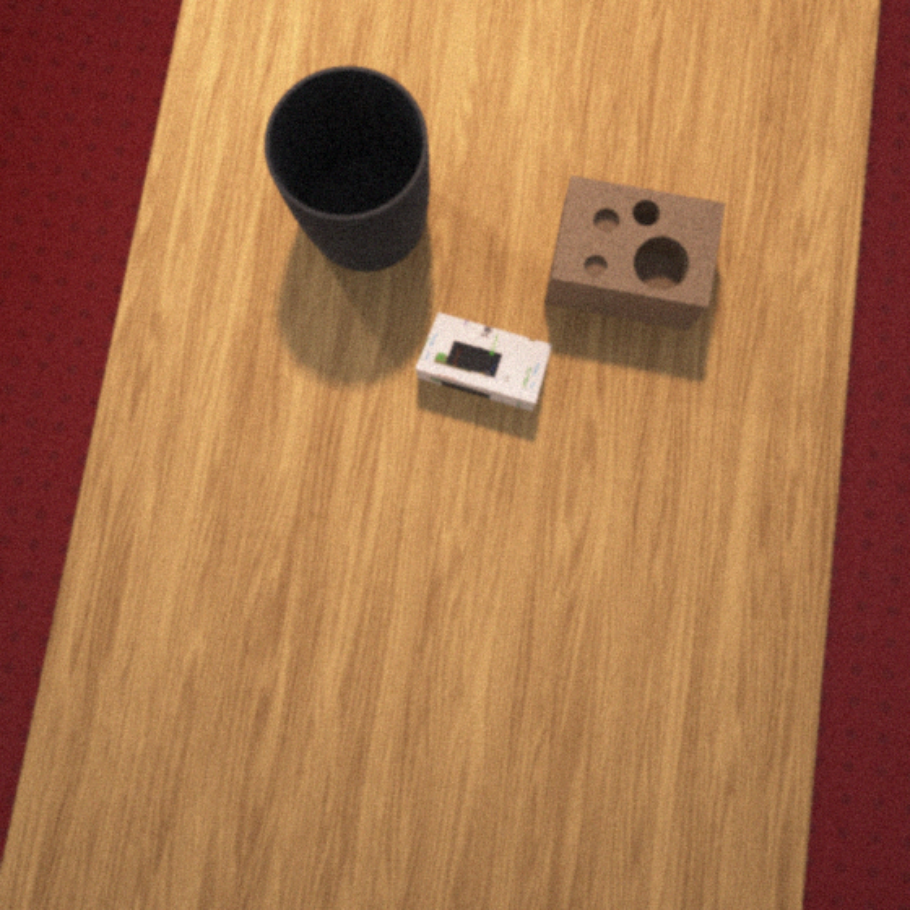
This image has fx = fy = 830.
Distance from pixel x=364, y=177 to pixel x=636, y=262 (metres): 0.210
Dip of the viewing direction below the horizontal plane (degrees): 82
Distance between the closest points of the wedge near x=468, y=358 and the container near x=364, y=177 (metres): 0.048
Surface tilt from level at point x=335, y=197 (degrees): 0
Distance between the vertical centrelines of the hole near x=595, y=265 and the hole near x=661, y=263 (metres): 0.044
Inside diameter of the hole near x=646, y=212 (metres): 0.019
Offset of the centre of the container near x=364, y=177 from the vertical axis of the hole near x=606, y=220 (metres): 0.173
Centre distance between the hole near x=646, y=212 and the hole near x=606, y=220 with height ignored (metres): 0.028
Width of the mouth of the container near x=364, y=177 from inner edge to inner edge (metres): 0.097
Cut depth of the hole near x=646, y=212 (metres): 0.023
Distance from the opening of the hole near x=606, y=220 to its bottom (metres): 0.008
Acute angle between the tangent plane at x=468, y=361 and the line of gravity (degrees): 61
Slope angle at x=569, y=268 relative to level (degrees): 0
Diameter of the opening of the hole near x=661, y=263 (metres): 0.038
